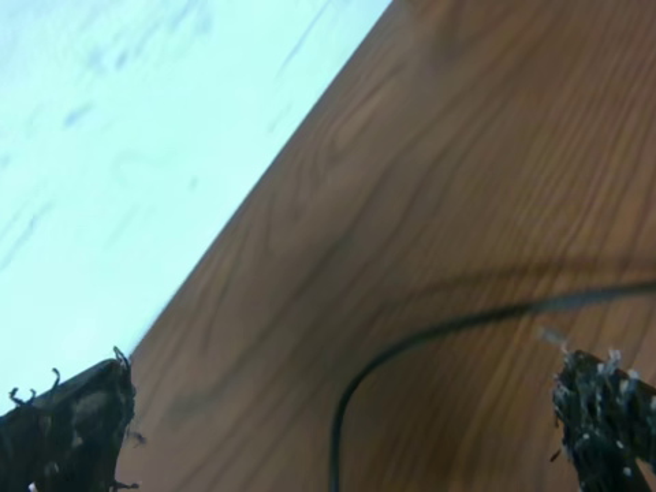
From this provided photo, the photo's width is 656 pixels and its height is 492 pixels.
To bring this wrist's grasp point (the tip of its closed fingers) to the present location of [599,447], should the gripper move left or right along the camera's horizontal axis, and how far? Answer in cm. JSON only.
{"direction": "right", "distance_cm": 5.0}

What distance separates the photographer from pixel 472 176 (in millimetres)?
271

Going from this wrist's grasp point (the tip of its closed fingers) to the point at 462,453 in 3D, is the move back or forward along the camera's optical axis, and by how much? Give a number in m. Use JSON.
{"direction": "forward", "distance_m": 0.102}

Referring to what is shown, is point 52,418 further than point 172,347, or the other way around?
point 172,347

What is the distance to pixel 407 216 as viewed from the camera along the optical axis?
0.913 feet

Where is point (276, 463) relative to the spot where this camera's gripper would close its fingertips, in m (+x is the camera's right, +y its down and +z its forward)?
(-0.028, 0.080, 0.139)

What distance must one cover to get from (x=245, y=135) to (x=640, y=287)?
26.8cm

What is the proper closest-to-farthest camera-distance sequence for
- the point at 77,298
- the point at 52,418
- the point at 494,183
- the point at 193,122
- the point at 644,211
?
the point at 52,418
the point at 644,211
the point at 494,183
the point at 77,298
the point at 193,122

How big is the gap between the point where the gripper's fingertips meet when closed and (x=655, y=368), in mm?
160

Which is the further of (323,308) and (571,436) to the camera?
(323,308)

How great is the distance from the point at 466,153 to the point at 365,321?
12.6cm

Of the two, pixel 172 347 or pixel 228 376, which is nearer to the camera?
pixel 228 376

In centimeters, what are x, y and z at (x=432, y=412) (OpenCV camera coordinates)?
(5.0, 8.0, 21.1)

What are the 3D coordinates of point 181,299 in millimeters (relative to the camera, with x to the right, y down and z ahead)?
(-110, 40, 334)

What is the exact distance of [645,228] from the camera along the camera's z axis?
209 mm

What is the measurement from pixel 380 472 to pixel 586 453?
0.466 feet

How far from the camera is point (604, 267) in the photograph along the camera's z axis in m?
0.209

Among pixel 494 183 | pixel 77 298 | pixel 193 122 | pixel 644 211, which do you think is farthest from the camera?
pixel 193 122

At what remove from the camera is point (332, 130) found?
356 millimetres

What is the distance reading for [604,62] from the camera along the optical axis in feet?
0.885

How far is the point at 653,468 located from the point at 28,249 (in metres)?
0.293

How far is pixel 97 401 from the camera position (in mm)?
86

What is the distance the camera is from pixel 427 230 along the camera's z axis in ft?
0.874

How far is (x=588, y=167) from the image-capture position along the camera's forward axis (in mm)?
239

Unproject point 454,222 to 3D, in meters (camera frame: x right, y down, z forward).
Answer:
(0.075, -0.014, 0.260)

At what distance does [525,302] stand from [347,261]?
0.108 meters

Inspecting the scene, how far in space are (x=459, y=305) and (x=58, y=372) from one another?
10.05 inches
